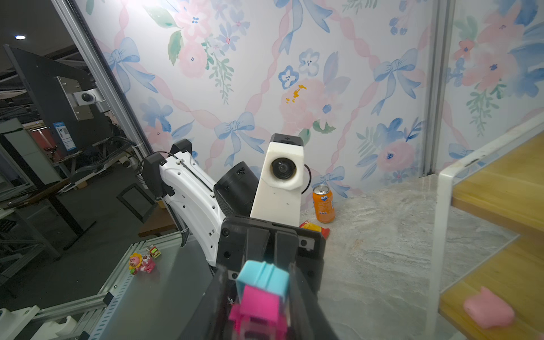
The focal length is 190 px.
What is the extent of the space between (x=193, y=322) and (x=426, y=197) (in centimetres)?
81.3

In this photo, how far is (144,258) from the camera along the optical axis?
2.283 feet

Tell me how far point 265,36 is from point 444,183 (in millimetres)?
551

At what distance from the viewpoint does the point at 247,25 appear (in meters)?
0.542

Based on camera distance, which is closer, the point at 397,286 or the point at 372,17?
the point at 397,286

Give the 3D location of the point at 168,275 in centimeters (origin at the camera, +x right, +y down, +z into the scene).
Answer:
(-31.3, 34.6, 66.7)

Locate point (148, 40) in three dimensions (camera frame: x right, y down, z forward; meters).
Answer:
(-0.315, -0.352, 0.552)

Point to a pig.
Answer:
(489, 312)

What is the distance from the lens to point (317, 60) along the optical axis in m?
0.588

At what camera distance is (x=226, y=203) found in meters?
0.265

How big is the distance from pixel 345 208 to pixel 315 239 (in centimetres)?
57.7

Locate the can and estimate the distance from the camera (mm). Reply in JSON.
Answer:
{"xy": [323, 203], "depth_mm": 619}

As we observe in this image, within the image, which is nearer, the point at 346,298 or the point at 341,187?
the point at 346,298

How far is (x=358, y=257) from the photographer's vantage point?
525mm

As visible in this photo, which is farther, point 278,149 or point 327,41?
point 327,41

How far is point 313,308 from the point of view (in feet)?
0.217

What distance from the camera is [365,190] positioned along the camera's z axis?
0.802 metres

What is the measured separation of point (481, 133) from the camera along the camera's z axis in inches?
21.84

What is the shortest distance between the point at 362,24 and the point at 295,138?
1.997 feet
